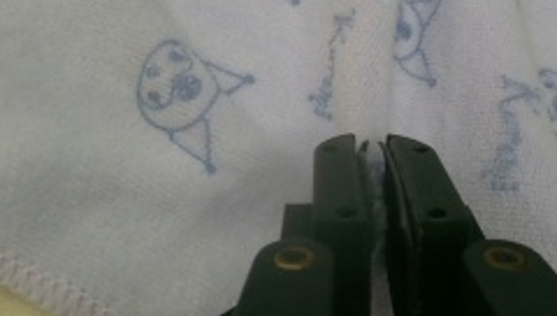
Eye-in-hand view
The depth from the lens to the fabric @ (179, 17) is 16.4 centimeters.
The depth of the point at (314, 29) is 16.3 centimeters.
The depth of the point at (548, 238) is 12.8 centimeters.
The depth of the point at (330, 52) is 15.9 centimeters.
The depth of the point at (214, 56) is 15.8 centimeters.
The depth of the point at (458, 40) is 16.0 centimeters.
